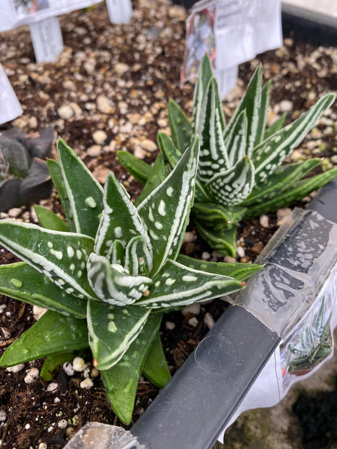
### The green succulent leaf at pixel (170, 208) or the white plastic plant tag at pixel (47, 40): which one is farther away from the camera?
the white plastic plant tag

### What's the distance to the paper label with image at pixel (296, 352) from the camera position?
25.1 centimeters

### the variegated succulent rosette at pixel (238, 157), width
9.0 centimeters

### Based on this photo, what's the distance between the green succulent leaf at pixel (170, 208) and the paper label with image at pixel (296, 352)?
8.1 centimeters

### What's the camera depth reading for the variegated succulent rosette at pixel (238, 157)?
26.5 centimeters

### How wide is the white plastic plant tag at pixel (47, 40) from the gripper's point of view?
1.7 centimeters

